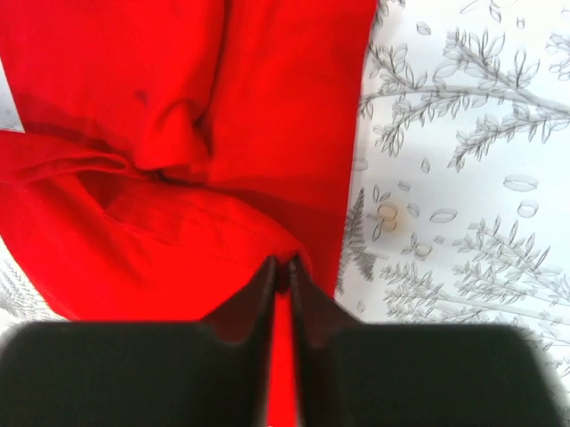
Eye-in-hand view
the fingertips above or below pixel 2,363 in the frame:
above
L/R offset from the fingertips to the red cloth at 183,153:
5 centimetres left
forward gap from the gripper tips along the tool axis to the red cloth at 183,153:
5 centimetres
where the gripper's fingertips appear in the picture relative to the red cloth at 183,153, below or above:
below
